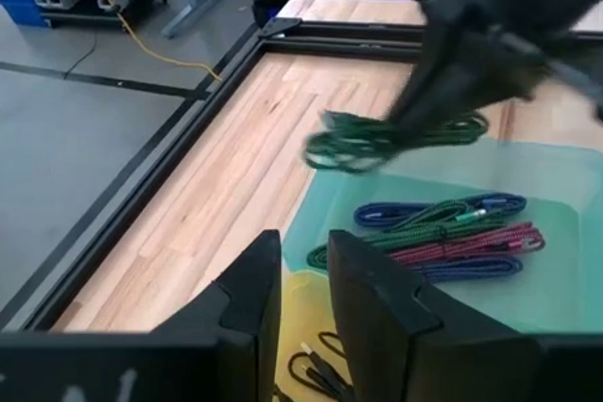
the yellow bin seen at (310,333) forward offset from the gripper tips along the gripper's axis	220 mm
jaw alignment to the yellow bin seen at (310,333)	28 mm right, 210 mm down
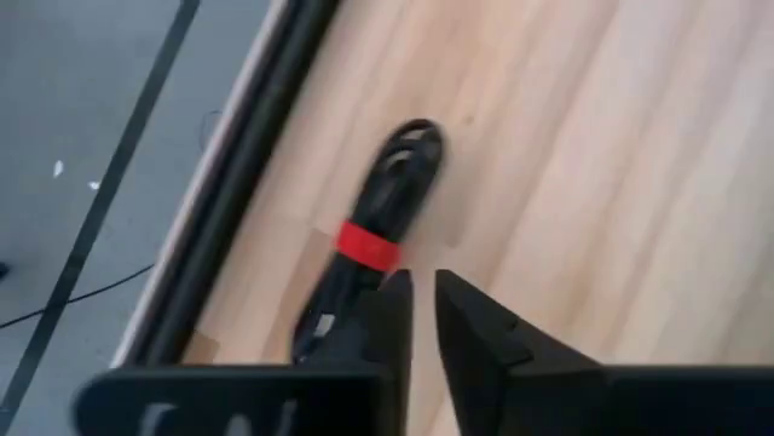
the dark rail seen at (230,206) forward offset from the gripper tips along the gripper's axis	86 mm
